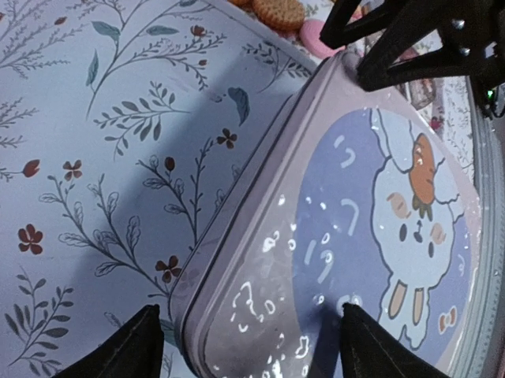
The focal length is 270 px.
Query: What's the hand-relative offset to the chocolate sprinkled cookie located at (281, 15)?
Result: Travel 2.4 cm to the right, 13.1 cm up and 16.5 cm forward.
Query: Give the two-axis move, ignoring depth, that centers the gripper on the pink lid located at (312, 27).
Result: 5.4 cm to the right and 12.5 cm up to line up with the pink lid located at (312, 27).
